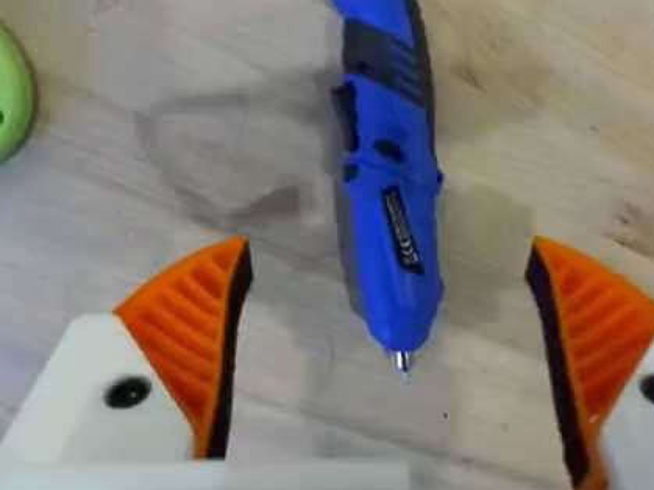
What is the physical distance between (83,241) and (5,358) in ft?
0.340

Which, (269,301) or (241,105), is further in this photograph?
(269,301)

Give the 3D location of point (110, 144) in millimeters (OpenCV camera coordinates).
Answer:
(-104, -49, 288)

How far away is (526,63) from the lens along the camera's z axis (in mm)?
272

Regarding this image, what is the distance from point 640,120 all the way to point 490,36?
0.324ft

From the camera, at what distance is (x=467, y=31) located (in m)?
0.263

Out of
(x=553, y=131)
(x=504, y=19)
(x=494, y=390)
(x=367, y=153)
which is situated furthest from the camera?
(x=494, y=390)

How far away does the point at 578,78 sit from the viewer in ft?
0.908

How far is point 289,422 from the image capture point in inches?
16.11

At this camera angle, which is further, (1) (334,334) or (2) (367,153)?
(1) (334,334)

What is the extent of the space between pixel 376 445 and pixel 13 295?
0.262m

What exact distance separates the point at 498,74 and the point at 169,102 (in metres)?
0.159

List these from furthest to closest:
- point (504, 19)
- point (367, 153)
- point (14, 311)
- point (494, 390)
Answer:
point (494, 390), point (14, 311), point (504, 19), point (367, 153)

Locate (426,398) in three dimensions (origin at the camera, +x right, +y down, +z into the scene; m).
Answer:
(0.071, 0.110, 0.403)

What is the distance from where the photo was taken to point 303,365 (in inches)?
14.90

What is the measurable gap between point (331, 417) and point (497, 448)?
140 mm

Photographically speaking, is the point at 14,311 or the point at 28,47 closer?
the point at 28,47

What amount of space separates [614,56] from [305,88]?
0.153 meters

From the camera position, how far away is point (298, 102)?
11.00 inches

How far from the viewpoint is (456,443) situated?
435 mm

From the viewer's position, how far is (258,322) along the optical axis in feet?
1.166

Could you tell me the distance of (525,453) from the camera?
447mm

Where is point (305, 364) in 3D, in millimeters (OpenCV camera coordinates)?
(-14, 78, 378)
